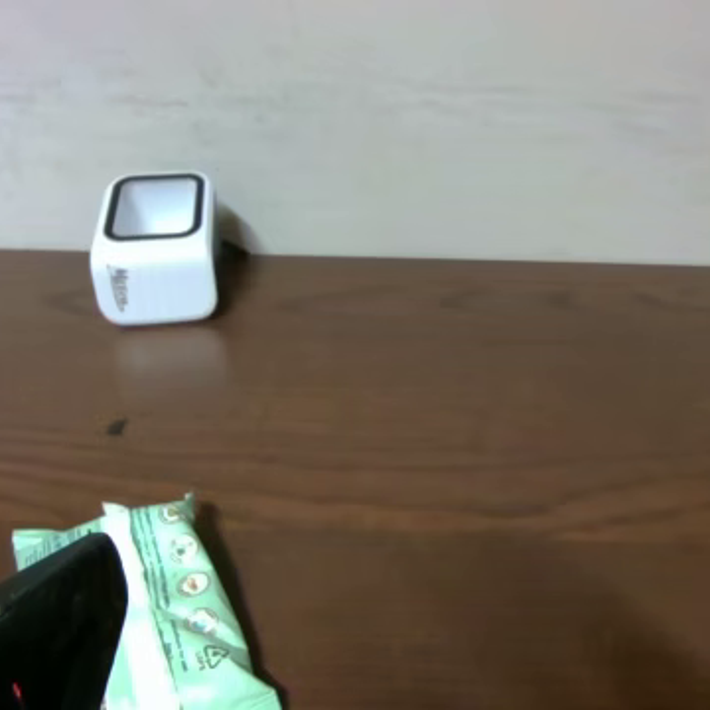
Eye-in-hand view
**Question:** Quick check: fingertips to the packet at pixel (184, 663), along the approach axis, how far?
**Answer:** Roughly 91 mm

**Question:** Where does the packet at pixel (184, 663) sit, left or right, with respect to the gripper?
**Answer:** Left

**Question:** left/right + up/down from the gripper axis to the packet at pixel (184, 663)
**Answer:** 92 mm to the left, 129 mm down

